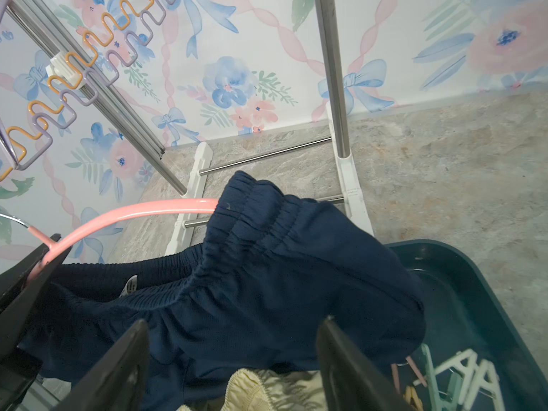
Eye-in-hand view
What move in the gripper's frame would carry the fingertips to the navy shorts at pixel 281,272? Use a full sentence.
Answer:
Measured from the fingertips in the gripper frame, the navy shorts at pixel 281,272 lie 3.0 cm to the right, 3.4 cm down and 6.9 cm forward.
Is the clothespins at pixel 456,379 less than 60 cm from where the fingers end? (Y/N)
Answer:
Y
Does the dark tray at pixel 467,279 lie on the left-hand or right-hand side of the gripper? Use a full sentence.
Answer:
The dark tray at pixel 467,279 lies to the gripper's right.
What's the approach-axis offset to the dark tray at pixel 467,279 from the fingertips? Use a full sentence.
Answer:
Only counting the approach direction, the dark tray at pixel 467,279 is forward of the fingertip plane by 17.0 cm.
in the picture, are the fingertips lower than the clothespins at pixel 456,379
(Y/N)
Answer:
N.
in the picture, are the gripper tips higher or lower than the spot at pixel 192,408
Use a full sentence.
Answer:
The gripper tips are higher in the picture.
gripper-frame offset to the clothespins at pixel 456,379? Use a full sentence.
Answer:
The TCP reaches the clothespins at pixel 456,379 after a tool-frame translation of 26.1 cm to the right, 22.2 cm down and 10.6 cm forward.
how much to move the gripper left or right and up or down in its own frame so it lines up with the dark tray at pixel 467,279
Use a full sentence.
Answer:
The alignment correction needed for the dark tray at pixel 467,279 in the gripper's frame is 29.1 cm to the right and 13.7 cm down.
